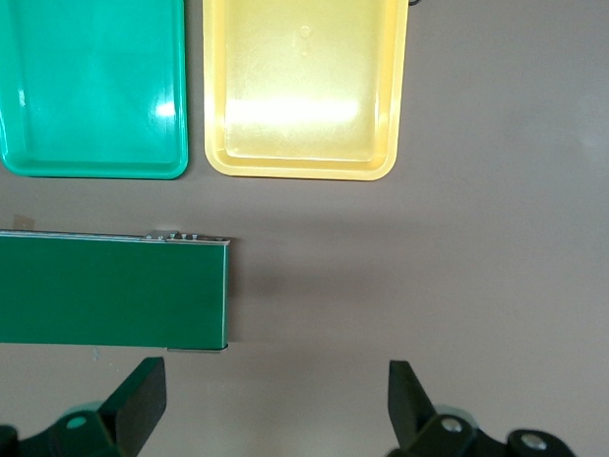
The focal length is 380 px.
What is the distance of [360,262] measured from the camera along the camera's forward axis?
579mm

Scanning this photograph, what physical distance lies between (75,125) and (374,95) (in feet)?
1.386

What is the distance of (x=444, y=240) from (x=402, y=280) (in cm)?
8.7

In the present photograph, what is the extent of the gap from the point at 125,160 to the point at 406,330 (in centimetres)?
49.5

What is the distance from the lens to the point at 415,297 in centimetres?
59.2

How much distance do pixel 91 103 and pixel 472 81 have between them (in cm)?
53.6

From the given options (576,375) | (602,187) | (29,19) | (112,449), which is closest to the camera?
(112,449)

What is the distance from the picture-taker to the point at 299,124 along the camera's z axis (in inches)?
21.37

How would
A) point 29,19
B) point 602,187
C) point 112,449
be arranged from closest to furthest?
point 112,449, point 29,19, point 602,187

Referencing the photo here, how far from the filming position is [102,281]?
50.3 cm

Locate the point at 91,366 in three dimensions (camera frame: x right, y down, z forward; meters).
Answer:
(-0.337, 0.218, 0.595)

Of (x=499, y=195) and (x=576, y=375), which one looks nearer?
(x=499, y=195)

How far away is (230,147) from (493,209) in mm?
401

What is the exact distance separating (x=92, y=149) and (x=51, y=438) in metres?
0.524

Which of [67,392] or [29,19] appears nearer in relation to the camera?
[29,19]

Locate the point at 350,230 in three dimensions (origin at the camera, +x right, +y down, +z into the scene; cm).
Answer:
(6.9, 0.4, 57.0)

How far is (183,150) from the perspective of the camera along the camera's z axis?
0.527 m

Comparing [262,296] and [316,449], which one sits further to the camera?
[316,449]

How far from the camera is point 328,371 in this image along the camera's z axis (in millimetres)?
609

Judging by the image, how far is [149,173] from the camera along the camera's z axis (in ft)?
1.732

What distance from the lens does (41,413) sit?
60.6 centimetres

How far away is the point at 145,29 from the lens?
1.679 ft

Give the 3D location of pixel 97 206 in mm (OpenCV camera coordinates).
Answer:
(-301, -32, 552)
